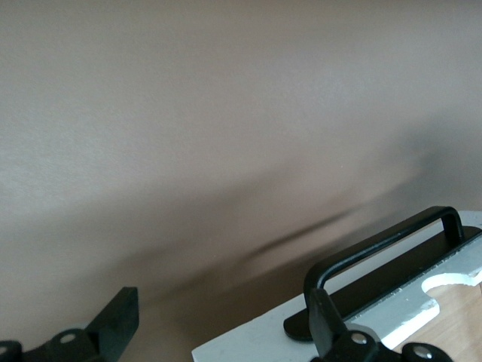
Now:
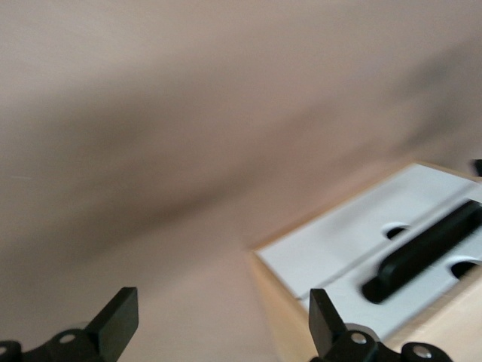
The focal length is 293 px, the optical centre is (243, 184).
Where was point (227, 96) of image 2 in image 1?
[168, 247]
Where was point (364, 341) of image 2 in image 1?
on the gripper
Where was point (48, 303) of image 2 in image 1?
out of view
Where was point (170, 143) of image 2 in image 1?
[95, 305]
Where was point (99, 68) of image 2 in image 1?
[16, 227]
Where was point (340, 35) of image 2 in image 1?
[295, 178]
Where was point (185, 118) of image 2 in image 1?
[116, 275]
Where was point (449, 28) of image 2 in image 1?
[409, 165]
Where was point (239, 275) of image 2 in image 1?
out of view
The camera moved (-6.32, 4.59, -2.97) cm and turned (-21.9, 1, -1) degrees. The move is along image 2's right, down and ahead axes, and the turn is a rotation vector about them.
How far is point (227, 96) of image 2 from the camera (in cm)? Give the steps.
Match in image 1: (168, 247)
Lens distortion: small
Without the rotation = (168, 247) rotated by (21.9, -1, 1) degrees = (163, 132)
Shift in x = 163 - 227 = -64 px
Pixels from centre = 163 - 243 = -80 px
Depth = (focal length * move right - pixels from centre * move ahead) / shift = (293 * (-6.32) - (-80) * (-2.97)) / (-64) = (-1851.76 - 237.6) / (-64) = -2089.36 / (-64) = 32.6 cm
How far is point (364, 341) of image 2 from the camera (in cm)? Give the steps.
Match in image 1: it moves with the camera, so can't triangulate
Estimated depth: about 10.1 cm
